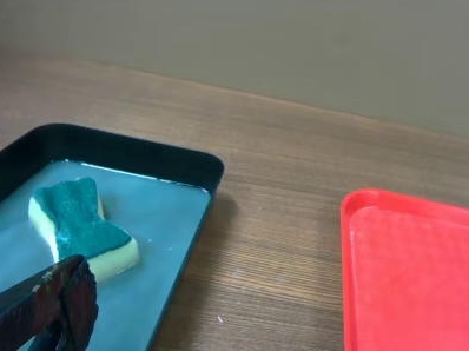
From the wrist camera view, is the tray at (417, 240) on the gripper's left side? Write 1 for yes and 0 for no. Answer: 0
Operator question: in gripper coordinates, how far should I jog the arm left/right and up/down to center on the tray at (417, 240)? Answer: 0.132 m to the right, 0.186 m down.
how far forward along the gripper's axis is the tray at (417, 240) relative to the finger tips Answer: 0.228 m.
